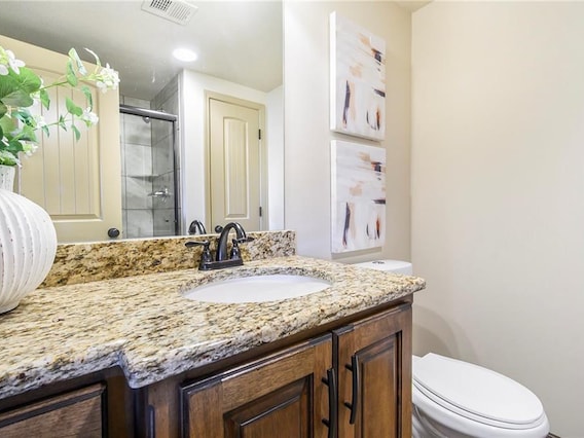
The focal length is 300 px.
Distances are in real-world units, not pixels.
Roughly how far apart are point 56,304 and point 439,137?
182 centimetres

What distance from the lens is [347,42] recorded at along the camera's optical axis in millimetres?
1404

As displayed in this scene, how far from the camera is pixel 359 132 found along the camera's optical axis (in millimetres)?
1466

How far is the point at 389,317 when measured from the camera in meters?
0.76

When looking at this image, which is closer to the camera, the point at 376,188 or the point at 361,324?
the point at 361,324

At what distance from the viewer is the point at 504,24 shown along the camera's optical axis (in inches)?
57.0

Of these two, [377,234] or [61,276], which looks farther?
[377,234]

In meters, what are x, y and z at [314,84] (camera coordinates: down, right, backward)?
(-0.60, 0.10, -1.33)

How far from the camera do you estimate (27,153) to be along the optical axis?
69 centimetres

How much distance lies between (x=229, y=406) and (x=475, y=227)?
153cm

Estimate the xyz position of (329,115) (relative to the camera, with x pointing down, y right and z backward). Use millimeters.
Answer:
(-480, 174, -1383)

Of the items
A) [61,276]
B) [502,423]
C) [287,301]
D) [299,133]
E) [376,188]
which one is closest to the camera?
[287,301]

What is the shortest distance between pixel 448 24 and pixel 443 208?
1.01m

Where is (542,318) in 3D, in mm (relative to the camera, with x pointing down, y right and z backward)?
(451, 1136, -1359)

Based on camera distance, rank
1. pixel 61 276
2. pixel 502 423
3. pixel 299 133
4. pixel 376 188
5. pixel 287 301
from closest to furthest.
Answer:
pixel 287 301
pixel 61 276
pixel 502 423
pixel 299 133
pixel 376 188

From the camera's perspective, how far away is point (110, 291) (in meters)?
0.71

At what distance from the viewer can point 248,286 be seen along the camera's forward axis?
95 centimetres

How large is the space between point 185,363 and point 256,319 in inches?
5.6

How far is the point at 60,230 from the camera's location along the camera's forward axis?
81cm

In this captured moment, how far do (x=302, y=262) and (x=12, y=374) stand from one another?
2.76 feet

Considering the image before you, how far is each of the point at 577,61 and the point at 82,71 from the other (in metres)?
1.79

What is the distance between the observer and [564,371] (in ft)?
4.27

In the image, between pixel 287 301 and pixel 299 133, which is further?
pixel 299 133
